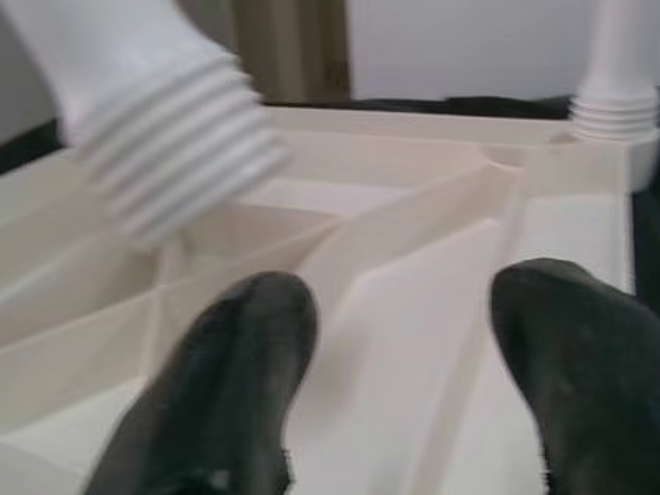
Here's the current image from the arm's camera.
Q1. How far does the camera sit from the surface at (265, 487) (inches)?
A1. Looks like 2.8in.

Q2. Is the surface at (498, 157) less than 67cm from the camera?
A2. Yes

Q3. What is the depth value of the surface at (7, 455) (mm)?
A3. Estimated at 169mm.

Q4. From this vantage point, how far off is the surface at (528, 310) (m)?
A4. It's about 0.084m away.

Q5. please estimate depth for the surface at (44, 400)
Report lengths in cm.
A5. 20.1cm, roughly.

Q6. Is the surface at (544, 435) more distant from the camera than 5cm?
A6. Yes

